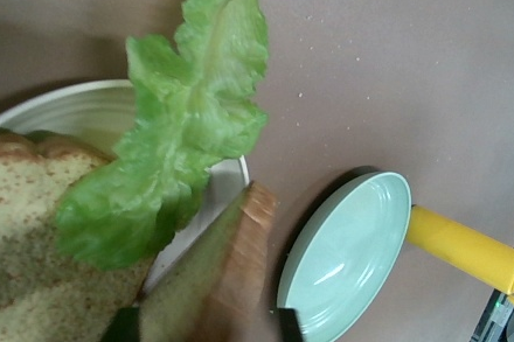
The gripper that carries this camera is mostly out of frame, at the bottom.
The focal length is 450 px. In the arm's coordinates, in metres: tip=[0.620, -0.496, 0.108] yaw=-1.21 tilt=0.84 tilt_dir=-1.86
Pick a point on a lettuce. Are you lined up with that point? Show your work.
Lettuce: at (119, 216)
Where the gripper would land if lowered straight down: (174, 297)
Error right in the image ≈ 0.008 m, ignoring height (the point only appears left of the landing spot because of the viewpoint)
Error up in the image ≈ 0.004 m
Image right, in the arm's axes = (cos(yaw), sin(yaw)) = (cos(-1.21), sin(-1.21)) = (0.353, -0.936)
Image up, in the arm's axes = (-sin(yaw), cos(yaw)) = (0.936, 0.353)
Move = error right · image right + error up · image up = 0.008 · (0.353, -0.936) + 0.004 · (0.936, 0.353) = (0.007, -0.006) m
New position = tip + move = (0.620, -0.496) + (0.007, -0.006) = (0.627, -0.502) m
Distance to move = √(0.007² + (-0.006)²) = 0.009 m
Lined up (within 0.02 m)? 0.009 < 0.02, so yes
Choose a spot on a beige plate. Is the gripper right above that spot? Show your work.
Beige plate: at (94, 111)
Where the gripper would land if lowered straight down: (174, 297)
Error right in the image ≈ 0.017 m, ignoring height (the point only appears left of the landing spot because of the viewpoint)
Error up in the image ≈ 0.048 m
Image right, in the arm's axes = (cos(yaw), sin(yaw)) = (cos(-1.21), sin(-1.21)) = (0.353, -0.936)
Image up, in the arm's axes = (-sin(yaw), cos(yaw)) = (0.936, 0.353)
Move = error right · image right + error up · image up = 0.017 · (0.353, -0.936) + 0.048 · (0.936, 0.353) = (0.051, 0.001) m
New position = tip + move = (0.620, -0.496) + (0.051, 0.001) = (0.671, -0.495) m
Distance to move = √(0.051² + 0.001²) = 0.051 m
Lined up (within 0.02 m)? 0.051 ≥ 0.02, so no
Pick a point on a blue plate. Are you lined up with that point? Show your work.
Blue plate: at (347, 245)
Where the gripper would land if lowered straight down: (174, 297)
Error right in the image ≈ 0.262 m
Error up in the image ≈ -0.193 m, ignoring height (the point only appears above the landing spot because of the viewpoint)
Image right, in the arm's axes = (cos(yaw), sin(yaw)) = (cos(-1.21), sin(-1.21)) = (0.353, -0.936)
Image up, in the arm's axes = (-sin(yaw), cos(yaw)) = (0.936, 0.353)
Move = error right · image right + error up · image up = 0.262 · (0.353, -0.936) + (-0.193) · (0.936, 0.353) = (-0.088, -0.313) m
New position = tip + move = (0.620, -0.496) + (-0.088, -0.313) = (0.532, -0.809) m
Distance to move = √((-0.088)² + (-0.313)²) = 0.325 m
Lined up (within 0.02 m)? 0.325 ≥ 0.02, so no
